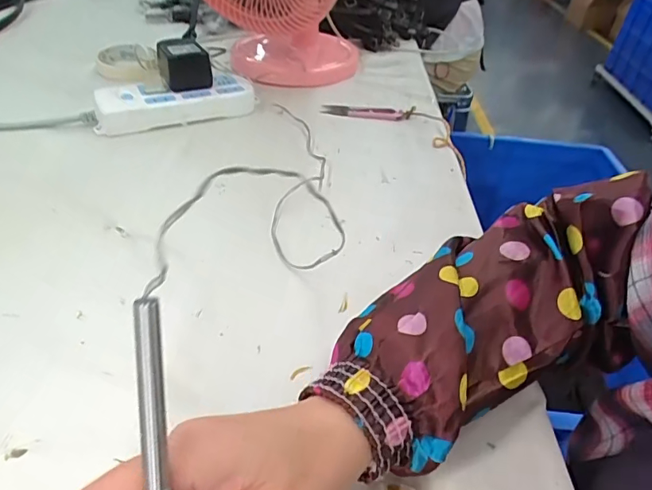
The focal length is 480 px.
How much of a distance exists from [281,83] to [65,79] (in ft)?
1.022

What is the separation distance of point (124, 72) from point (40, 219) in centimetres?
32.9

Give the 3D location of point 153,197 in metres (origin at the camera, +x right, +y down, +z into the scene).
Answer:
(-0.167, -0.046, 0.458)

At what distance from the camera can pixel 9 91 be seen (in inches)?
26.62

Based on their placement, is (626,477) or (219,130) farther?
(219,130)

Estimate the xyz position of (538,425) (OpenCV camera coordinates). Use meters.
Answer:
(0.127, 0.108, 0.285)

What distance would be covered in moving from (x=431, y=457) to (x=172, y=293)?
0.215m

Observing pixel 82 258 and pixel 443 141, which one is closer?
pixel 82 258

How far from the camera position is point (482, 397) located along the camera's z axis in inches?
10.18

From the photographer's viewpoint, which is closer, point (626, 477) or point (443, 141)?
point (626, 477)

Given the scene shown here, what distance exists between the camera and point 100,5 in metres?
0.890

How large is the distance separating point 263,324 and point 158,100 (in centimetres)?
34.7

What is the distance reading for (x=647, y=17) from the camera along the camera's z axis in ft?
6.265

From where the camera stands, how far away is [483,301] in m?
0.269

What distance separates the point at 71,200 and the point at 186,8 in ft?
2.017

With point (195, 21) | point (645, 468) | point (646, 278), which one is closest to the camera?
point (645, 468)

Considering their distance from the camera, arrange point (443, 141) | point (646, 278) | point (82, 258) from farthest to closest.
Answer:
point (443, 141)
point (82, 258)
point (646, 278)

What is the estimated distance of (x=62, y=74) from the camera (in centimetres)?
69.9

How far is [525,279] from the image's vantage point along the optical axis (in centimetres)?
27.9

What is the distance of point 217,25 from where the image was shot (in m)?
0.848

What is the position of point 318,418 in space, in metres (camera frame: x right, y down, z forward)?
(-0.003, 0.078, 0.212)

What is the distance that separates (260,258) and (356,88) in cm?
37.6

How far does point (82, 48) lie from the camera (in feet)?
2.500
